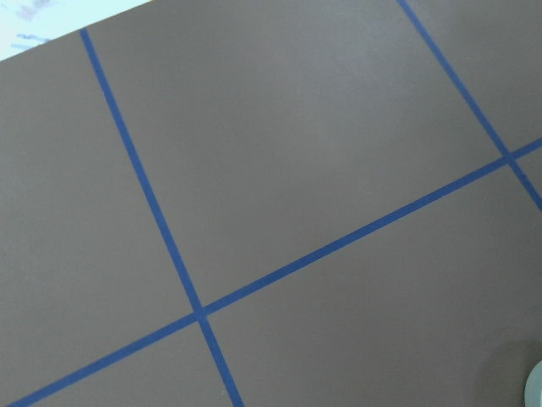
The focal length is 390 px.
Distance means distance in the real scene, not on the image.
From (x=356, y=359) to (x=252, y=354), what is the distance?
0.355 ft

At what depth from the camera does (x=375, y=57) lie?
19.87 inches

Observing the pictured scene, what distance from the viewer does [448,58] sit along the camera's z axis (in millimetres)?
505

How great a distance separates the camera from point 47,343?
41.3 cm

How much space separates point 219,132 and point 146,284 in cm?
19.5

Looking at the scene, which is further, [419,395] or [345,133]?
[345,133]

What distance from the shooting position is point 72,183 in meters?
0.458

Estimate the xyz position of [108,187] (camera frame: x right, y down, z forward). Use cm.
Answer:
(-18.8, -2.0, 45.7)

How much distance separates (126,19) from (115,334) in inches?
15.56

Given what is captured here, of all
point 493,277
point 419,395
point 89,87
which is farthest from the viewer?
point 89,87

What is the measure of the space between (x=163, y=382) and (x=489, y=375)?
339mm

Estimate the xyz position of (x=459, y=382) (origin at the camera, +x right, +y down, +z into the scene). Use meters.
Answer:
(0.195, 0.184, 0.406)

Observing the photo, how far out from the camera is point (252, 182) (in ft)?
1.509

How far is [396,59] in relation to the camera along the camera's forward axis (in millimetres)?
504

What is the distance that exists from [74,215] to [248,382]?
0.876 feet

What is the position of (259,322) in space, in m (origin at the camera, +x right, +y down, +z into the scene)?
(-0.012, 0.125, 0.420)

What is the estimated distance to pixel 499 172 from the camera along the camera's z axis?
1.528 ft

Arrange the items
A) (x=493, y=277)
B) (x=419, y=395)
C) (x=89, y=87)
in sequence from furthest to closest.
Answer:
(x=89, y=87), (x=493, y=277), (x=419, y=395)

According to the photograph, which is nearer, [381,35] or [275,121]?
[275,121]

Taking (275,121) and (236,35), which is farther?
(236,35)

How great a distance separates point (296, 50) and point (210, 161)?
0.609 feet

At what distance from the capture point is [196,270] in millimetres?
433

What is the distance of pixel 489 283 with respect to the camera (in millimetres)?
432
